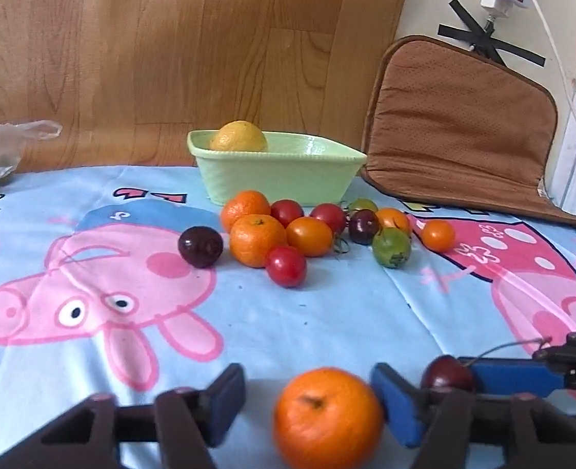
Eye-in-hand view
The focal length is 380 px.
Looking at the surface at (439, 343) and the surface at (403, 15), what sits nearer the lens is the surface at (439, 343).
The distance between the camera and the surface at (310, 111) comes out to 53 cm.
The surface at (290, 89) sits 51 cm from the camera.
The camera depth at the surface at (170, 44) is 45 cm.
